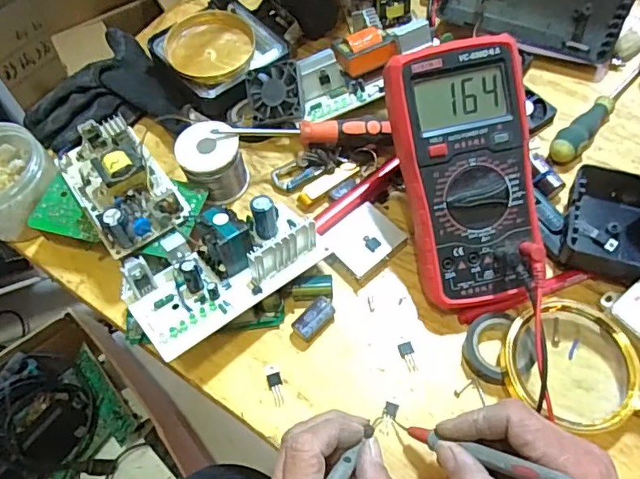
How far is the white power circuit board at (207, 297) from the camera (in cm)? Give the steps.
Opposite edges: (141, 329), (307, 218)
True size across the view ~ 14.7 cm
Size in the image = sqrt((307 - 141)**2 + (329 - 218)**2) = 200 px
Focal length ~ 530 px
Distance from the camera = focal length * true size / size in the image = 530 * 14.7 / 200 = 39.0 cm
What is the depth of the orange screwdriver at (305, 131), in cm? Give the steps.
Opposite edges: (210, 131), (391, 131)
True size across the view ~ 15.4 cm
Size in the image = 391 - 210 = 181 px
Distance from the camera = focal length * true size / size in the image = 530 * 15.4 / 181 = 45.1 cm
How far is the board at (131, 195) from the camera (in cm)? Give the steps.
Opposite edges: (81, 124), (157, 238)
True size across the view ~ 11.1 cm
Size in the image = sqrt((157 - 81)**2 + (238 - 124)**2) = 137 px
Distance from the camera = focal length * true size / size in the image = 530 * 11.1 / 137 = 42.9 cm
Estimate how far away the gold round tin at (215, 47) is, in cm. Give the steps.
Opposite edges: (164, 47), (255, 47)
True size across the view ~ 8.8 cm
Size in the image = 255 - 164 = 91 px
Distance from the camera = focal length * true size / size in the image = 530 * 8.8 / 91 = 51.3 cm
